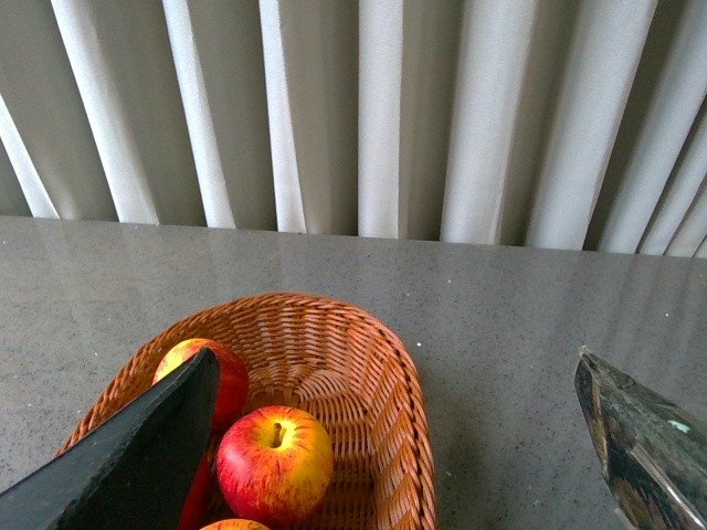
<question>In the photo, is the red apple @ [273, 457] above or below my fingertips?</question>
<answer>below</answer>
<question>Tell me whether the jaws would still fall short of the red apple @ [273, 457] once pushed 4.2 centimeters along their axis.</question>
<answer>yes</answer>
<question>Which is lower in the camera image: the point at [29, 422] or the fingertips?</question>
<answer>the point at [29, 422]</answer>
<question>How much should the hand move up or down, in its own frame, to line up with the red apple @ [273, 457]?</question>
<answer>15.6 centimeters down</answer>
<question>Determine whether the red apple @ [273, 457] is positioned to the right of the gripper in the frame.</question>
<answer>no</answer>
